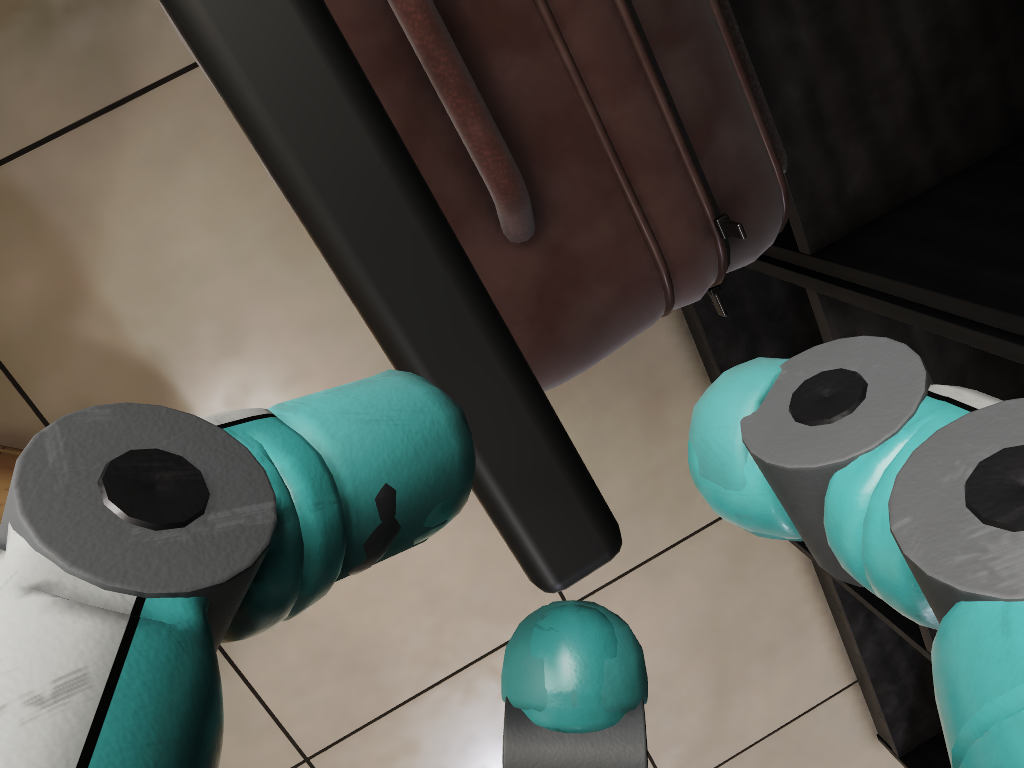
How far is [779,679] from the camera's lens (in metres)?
1.664

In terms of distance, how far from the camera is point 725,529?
1.525 metres

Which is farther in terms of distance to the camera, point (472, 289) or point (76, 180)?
point (76, 180)

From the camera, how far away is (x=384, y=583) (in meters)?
1.385

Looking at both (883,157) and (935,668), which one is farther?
(883,157)

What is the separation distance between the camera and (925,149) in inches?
35.44

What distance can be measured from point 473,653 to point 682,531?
0.411 m

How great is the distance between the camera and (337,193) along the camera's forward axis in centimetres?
18.3

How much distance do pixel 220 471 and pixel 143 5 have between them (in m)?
1.164

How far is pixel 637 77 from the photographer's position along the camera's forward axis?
551mm

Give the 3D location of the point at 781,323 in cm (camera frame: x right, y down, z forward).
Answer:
(41.6, -9.3, 134.8)

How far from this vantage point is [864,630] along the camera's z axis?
158.7 cm

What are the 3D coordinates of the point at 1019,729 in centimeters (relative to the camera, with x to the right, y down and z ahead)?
(3.5, 2.4, 6.0)

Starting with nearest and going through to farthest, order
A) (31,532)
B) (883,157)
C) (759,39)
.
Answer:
(31,532)
(759,39)
(883,157)

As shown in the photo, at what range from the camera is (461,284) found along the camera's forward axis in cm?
19.6

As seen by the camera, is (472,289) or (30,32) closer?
(472,289)

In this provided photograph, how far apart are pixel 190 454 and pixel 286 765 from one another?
5.018 feet

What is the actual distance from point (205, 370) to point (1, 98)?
409 mm

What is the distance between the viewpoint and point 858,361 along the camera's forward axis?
9.9 cm

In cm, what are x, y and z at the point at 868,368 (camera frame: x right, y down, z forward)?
(4.0, -0.2, 9.7)

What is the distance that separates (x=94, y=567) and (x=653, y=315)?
575mm

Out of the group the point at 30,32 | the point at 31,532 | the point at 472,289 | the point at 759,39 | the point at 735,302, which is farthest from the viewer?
the point at 735,302

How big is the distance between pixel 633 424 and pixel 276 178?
4.137ft
